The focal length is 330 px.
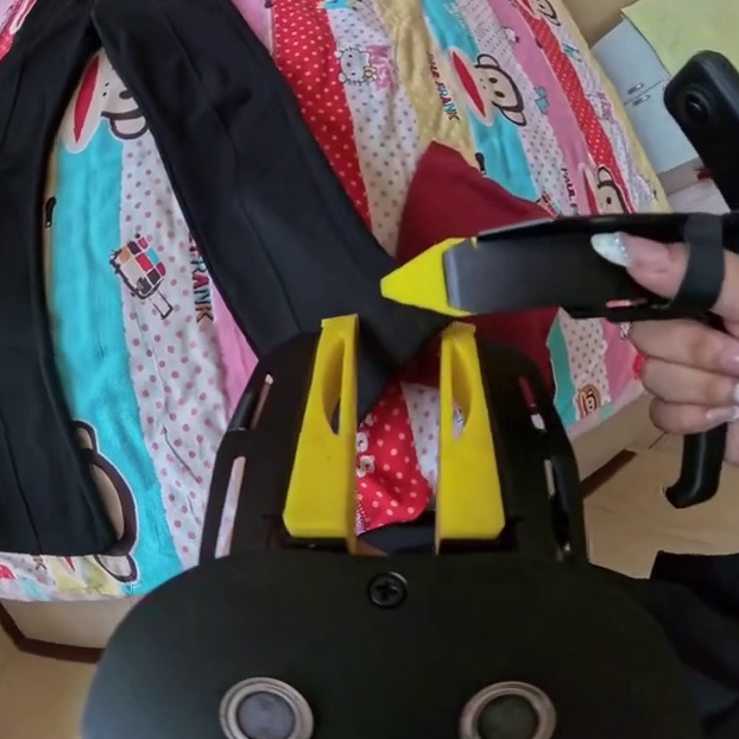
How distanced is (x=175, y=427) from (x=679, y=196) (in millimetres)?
2174

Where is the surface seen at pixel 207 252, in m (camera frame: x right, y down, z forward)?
(-0.172, -0.117, 0.315)

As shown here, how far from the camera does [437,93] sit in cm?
39.0

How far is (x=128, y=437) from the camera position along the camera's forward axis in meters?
0.293

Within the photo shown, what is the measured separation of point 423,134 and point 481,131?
0.361ft

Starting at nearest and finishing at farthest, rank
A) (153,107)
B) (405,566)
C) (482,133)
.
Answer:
1. (405,566)
2. (153,107)
3. (482,133)

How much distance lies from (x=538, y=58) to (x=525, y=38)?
0.066 meters

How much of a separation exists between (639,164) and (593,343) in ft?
1.640

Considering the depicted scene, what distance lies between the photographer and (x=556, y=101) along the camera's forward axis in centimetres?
45.6

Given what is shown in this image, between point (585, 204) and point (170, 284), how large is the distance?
64.1 centimetres

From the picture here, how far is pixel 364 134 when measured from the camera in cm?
36.1

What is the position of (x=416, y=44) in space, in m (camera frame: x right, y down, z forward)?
(0.063, -0.522, 0.377)

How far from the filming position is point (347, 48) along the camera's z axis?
0.346 meters

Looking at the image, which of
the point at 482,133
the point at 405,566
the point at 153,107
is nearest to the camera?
the point at 405,566

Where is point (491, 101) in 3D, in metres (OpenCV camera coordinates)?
(0.194, -0.439, 0.416)

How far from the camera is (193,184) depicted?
0.302 metres

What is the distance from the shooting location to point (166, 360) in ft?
1.030

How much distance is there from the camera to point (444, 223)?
0.370 m

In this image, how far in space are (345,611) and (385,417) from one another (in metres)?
0.314

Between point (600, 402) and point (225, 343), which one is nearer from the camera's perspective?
point (225, 343)

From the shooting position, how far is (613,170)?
19.34 inches

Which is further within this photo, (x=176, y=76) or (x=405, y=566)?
(x=176, y=76)

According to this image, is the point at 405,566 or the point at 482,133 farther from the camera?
the point at 482,133
